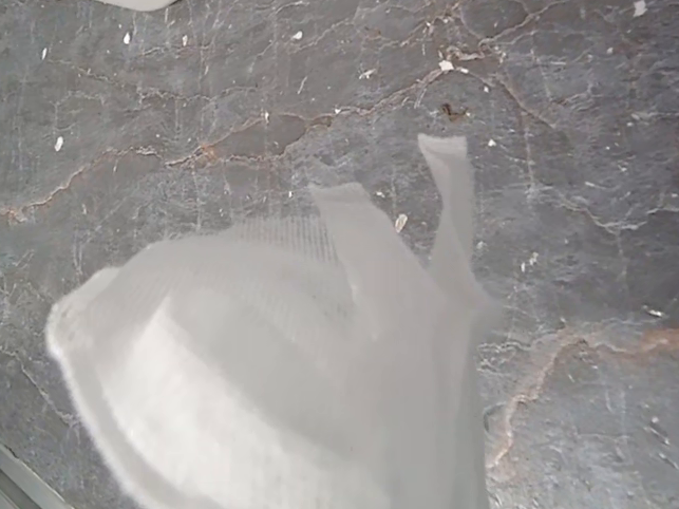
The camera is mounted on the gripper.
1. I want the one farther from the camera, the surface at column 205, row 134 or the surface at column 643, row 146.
Farther: the surface at column 205, row 134
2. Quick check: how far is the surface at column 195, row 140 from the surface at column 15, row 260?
Straight line: 155 millimetres.
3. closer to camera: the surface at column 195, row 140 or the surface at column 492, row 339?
The nearer one is the surface at column 492, row 339.
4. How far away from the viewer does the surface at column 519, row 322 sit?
Depth: 237 millimetres.
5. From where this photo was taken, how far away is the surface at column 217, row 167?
About 315 millimetres from the camera.
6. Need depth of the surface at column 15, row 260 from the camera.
405 millimetres or so.
